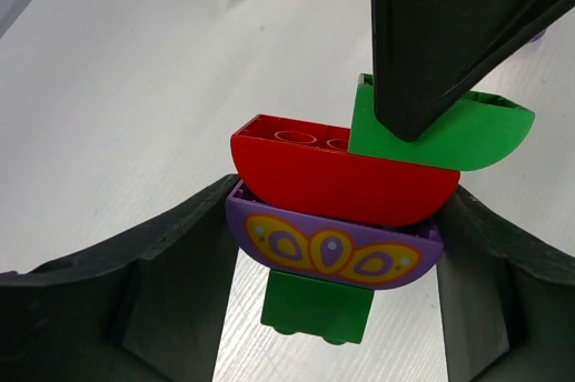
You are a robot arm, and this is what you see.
(1) Give the true size of the green brick at 317,308 along its longest axis. Give it in cm.
Solution: About 3.1cm.
